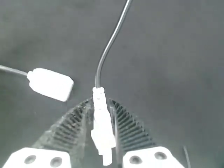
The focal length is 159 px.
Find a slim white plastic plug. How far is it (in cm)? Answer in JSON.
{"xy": [101, 129], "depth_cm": 11.7}
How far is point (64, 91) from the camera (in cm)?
22.8
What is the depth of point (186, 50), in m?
0.238
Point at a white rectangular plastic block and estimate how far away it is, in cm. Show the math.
Position in the image: (50, 84)
Opposite edges: (27, 76), (70, 90)
Size in the image = sqrt((70 - 27)^2 + (90 - 76)^2) = 45 px
True size: about 6.3 cm
Distance from the camera = focal length * true size / size in the image = 159 * 6.3 / 45 = 22.3 cm
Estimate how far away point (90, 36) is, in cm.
22.4
